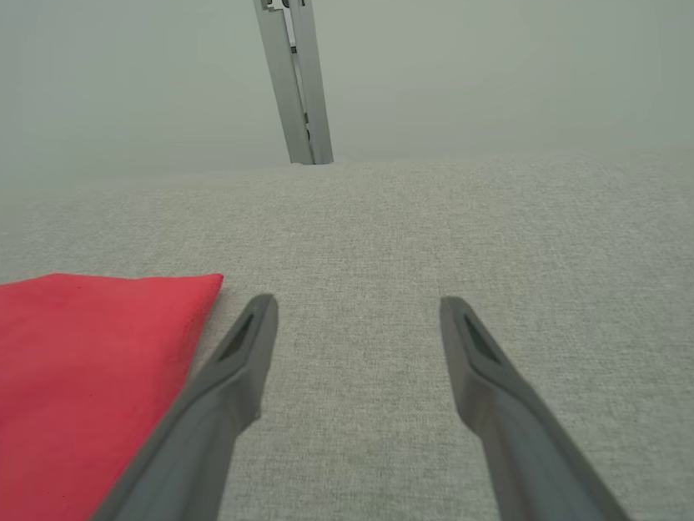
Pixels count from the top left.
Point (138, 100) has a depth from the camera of sixty-five centimetres.
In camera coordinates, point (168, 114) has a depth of sixty-seven centimetres.
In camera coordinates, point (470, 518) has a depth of fourteen centimetres.
